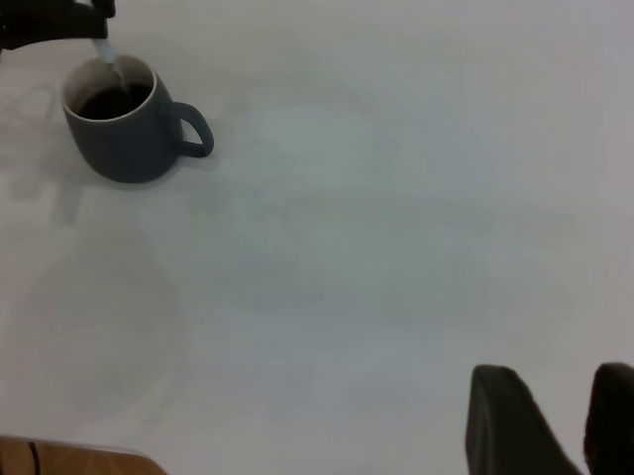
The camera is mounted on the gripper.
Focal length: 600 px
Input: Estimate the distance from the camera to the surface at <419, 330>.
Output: I'd estimate 51.0 cm.
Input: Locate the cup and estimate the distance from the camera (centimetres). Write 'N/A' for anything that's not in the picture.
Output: <123, 123>, 50.9 cm
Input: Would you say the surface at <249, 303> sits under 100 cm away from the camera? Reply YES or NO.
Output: YES
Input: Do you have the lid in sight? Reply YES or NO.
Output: NO
